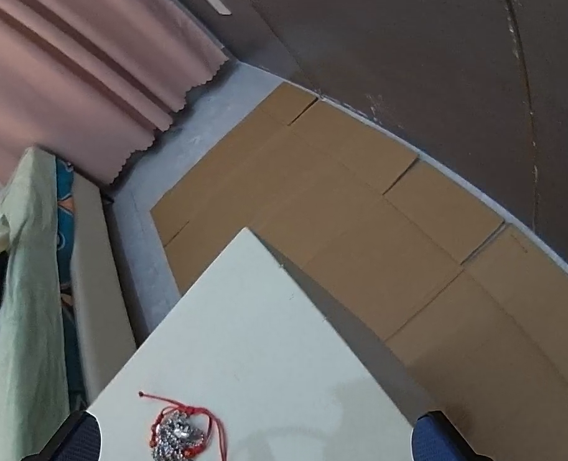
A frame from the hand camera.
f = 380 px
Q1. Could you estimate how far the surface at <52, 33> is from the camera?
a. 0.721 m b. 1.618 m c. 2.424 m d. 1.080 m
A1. d

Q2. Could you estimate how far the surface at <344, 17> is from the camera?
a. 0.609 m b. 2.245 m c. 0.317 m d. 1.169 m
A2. a

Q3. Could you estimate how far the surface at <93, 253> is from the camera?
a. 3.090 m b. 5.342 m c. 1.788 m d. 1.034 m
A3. d

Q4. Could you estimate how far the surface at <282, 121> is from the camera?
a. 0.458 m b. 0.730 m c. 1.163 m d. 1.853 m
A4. c

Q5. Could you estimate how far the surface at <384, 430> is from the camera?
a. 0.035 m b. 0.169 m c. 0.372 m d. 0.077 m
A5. b

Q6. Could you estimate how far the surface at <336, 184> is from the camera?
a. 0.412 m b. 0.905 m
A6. b

